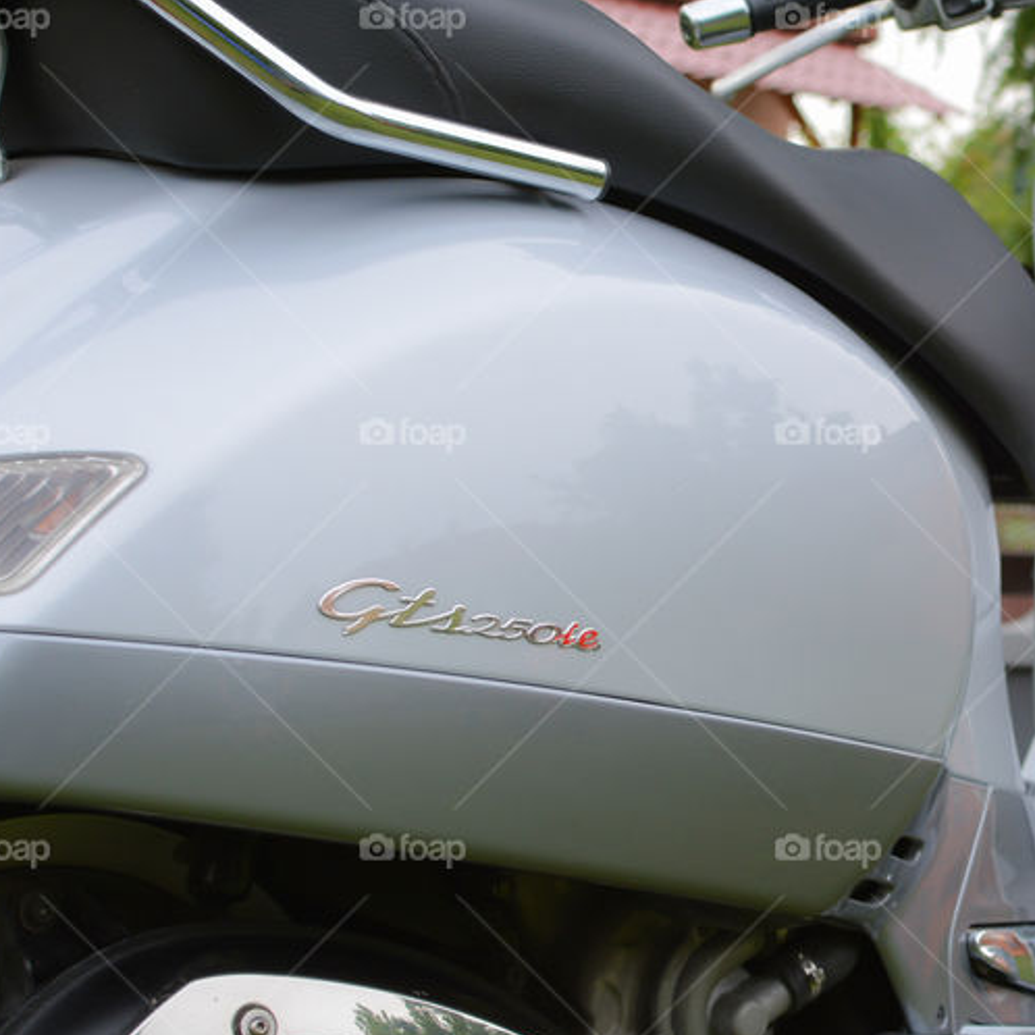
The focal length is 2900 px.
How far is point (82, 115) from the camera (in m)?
1.275
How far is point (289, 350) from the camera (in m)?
1.194
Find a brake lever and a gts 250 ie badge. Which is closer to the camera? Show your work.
Brake lever: at (801, 46), depth: about 165.6 cm
Gts 250 ie badge: at (445, 618), depth: about 119.2 cm
Compare the depths: 119.2 < 165.6
Closer to the camera: gts 250 ie badge
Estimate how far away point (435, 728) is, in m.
1.187
